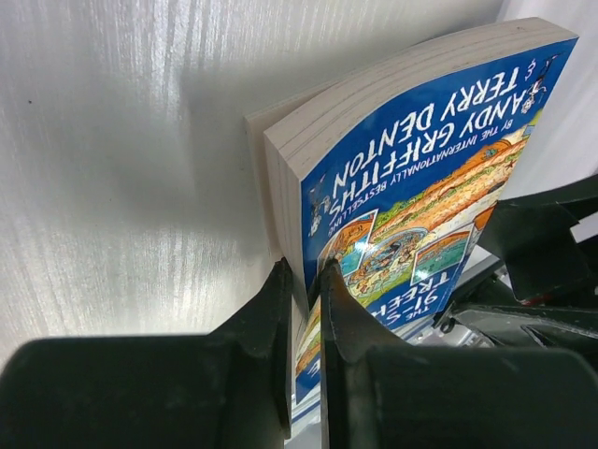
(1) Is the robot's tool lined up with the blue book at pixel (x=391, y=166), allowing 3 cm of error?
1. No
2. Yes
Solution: 1
